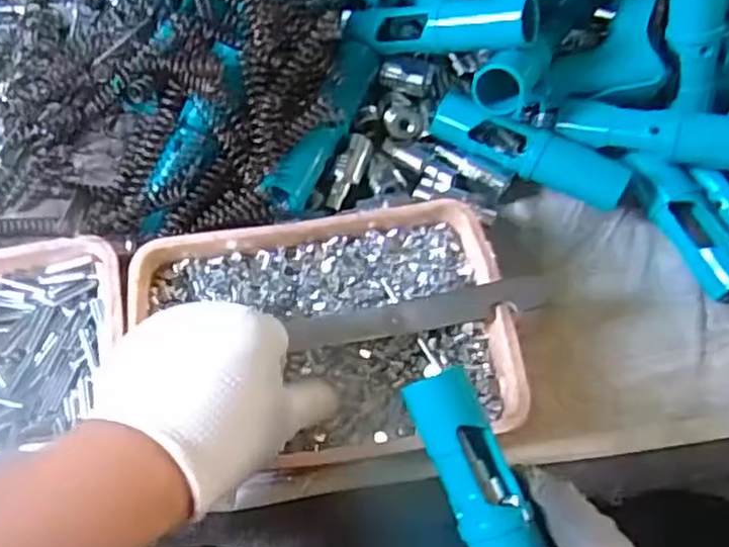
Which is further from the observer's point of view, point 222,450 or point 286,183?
point 286,183

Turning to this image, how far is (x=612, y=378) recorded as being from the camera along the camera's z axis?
1.360 ft

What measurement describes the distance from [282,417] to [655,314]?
0.241 m

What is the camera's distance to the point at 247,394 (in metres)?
0.296

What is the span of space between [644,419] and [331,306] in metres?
0.185

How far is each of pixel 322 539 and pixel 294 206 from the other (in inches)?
24.53

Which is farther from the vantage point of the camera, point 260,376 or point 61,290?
point 61,290

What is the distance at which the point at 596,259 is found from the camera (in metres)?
0.453

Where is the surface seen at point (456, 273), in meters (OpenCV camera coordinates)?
(0.052, 0.000, 0.410)

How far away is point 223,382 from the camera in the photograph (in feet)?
0.959

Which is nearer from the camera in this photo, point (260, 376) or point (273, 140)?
point (260, 376)

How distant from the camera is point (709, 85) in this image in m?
0.467

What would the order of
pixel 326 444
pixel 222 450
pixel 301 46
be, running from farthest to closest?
pixel 301 46, pixel 326 444, pixel 222 450

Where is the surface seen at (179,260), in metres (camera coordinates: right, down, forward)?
(-0.108, -0.008, 0.403)

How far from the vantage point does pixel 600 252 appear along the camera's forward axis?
45.7cm

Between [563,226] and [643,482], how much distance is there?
159 mm

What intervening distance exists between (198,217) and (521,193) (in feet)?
0.693

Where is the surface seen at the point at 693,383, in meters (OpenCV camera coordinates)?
(0.185, 0.063, 0.416)

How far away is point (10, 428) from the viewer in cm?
37.1

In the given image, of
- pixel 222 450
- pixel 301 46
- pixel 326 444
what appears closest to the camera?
pixel 222 450

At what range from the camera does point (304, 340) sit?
387 millimetres

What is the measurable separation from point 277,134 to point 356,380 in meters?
0.148

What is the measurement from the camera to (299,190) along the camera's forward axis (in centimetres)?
42.2
